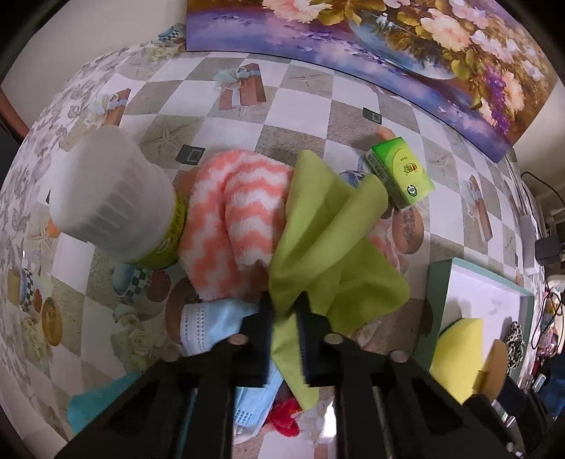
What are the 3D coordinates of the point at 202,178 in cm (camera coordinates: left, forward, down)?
(4.9, 12.5, -4.1)

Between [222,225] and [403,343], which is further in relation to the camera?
[403,343]

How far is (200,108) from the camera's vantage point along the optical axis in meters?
0.186

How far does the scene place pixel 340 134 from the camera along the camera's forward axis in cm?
19.3

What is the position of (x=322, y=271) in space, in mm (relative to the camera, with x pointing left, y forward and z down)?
(-21, 110, 15)

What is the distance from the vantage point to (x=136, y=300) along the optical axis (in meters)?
0.140

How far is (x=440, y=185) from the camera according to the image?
0.195 meters

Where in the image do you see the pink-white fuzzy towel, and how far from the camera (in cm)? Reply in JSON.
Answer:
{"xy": [226, 219], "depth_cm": 11.9}

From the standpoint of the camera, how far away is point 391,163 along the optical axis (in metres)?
0.165

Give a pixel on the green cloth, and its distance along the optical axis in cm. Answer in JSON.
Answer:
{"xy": [317, 247], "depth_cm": 10.9}

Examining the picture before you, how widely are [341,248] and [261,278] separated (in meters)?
0.051

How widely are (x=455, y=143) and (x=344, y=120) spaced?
7.87 inches

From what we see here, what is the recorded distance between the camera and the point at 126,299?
139mm

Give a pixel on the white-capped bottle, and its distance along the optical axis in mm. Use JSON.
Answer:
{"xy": [113, 197], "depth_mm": 58}

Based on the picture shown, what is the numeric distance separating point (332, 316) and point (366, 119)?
0.210 m

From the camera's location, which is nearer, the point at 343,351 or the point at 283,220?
the point at 343,351

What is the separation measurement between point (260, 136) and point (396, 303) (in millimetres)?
176

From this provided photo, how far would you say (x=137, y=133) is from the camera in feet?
0.563

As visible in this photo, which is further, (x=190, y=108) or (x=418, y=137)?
(x=418, y=137)

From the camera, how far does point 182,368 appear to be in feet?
0.202
